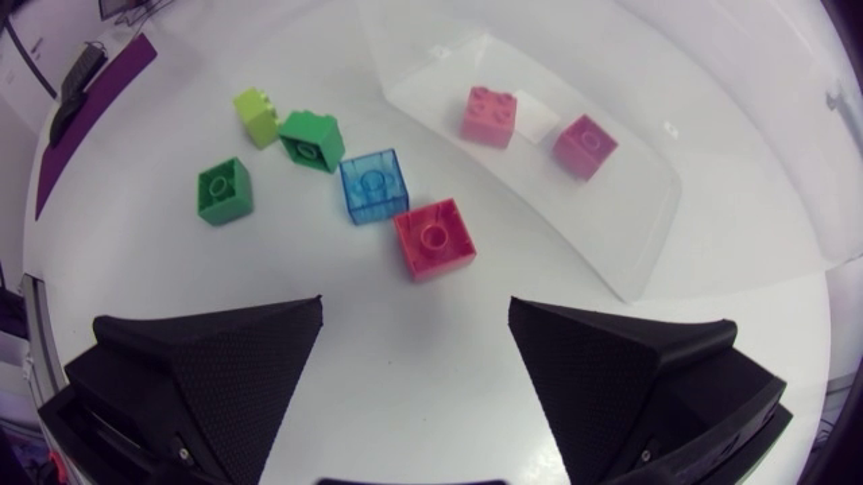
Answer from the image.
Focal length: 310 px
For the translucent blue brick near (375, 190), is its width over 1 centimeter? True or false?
True.
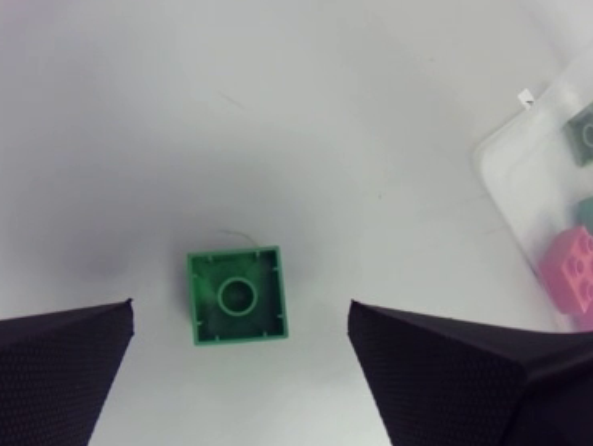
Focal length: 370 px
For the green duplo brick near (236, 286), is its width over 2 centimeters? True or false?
True.
